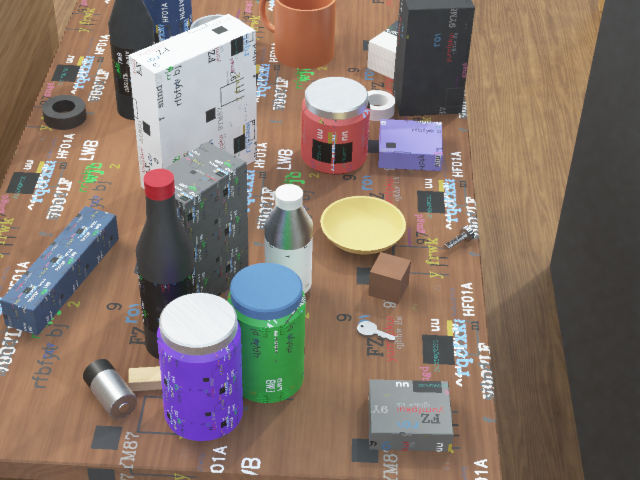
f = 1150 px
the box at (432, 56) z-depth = 1.6 m
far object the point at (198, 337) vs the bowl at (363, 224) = the bowl at (363, 224)
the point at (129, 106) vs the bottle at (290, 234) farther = the point at (129, 106)
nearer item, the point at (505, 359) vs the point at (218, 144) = the point at (218, 144)
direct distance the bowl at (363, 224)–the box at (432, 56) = 0.3 m
